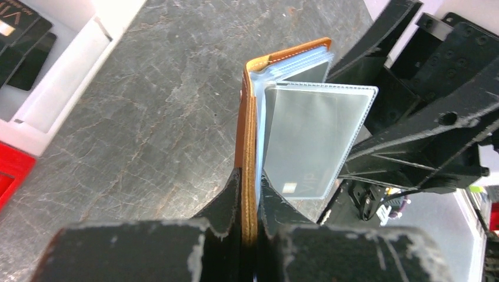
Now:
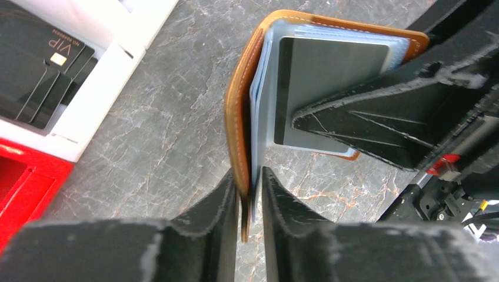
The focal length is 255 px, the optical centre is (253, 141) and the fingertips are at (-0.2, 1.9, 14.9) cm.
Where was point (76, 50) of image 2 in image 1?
[28, 20]
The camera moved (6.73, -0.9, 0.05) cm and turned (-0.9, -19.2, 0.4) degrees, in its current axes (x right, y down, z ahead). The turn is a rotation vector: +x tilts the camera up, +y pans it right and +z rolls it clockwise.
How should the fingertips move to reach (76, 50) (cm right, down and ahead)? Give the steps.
Match in image 1: (28, 20)
Lens distortion: small
Without the rotation = (28, 20) rotated by (0.9, 19.2, -0.4) degrees = (147, 40)
Parallax in x = 147 - 76 = 71 px
Pixels from centre = 147 - 253 = -106 px
Depth = (focal length × move right - pixels from centre × move ahead) / parallax = (255 × 6.73 - (-106) × 0.05) / 71 = (1716.15 - (-5.3)) / 71 = 1721.45 / 71 = 24.2 cm
Right of the camera ≈ -17.1 cm
Down from the camera ≈ -8.8 cm
Offset = (right, down, depth) - fingertips = (-17.1, -8.8, 24.2) - (-0.2, 1.9, 14.9) = (-16.9, -10.7, 9.3) cm
If I closed now, would that point be between the fingertips? no
